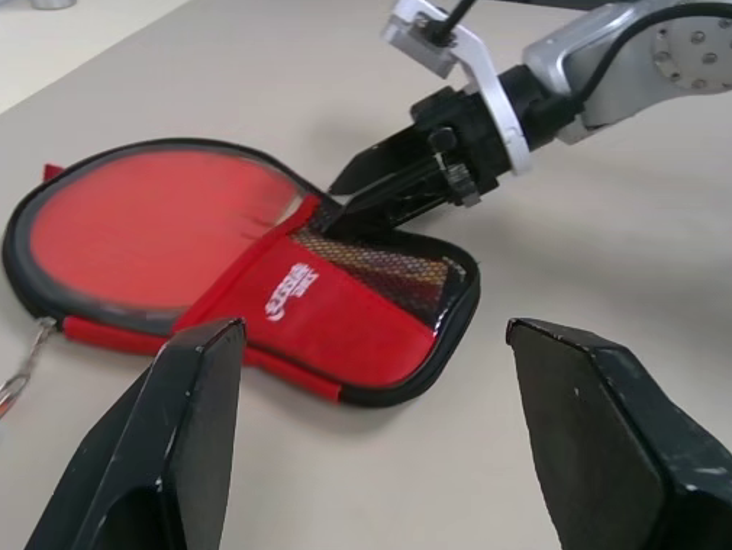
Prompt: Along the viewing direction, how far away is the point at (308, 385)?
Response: 10.1 inches

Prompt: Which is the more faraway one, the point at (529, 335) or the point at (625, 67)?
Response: the point at (625, 67)

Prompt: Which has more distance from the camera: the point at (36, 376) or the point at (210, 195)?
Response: the point at (210, 195)

